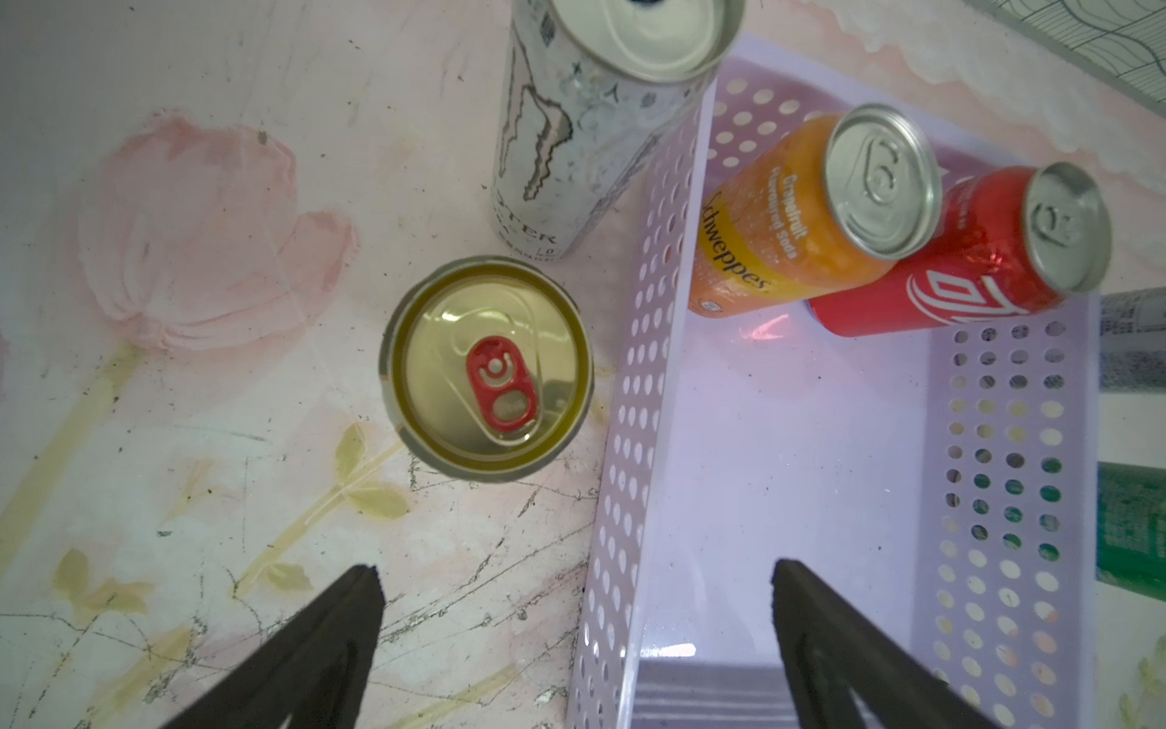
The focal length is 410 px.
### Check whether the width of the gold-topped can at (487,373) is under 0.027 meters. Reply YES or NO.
NO

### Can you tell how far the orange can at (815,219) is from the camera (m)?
Close to 0.147 meters.

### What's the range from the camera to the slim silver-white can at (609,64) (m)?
Close to 0.094 meters.

